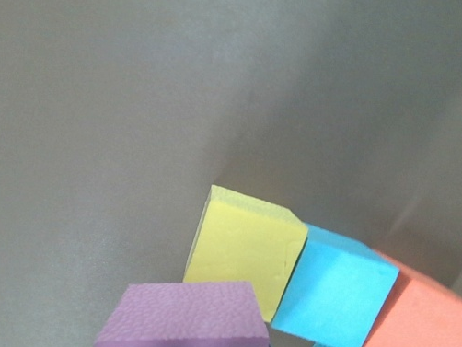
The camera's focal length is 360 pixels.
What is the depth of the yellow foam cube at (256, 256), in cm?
20.8
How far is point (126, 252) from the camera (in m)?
0.27
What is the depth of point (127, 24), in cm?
23.6
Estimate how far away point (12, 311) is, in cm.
28.4
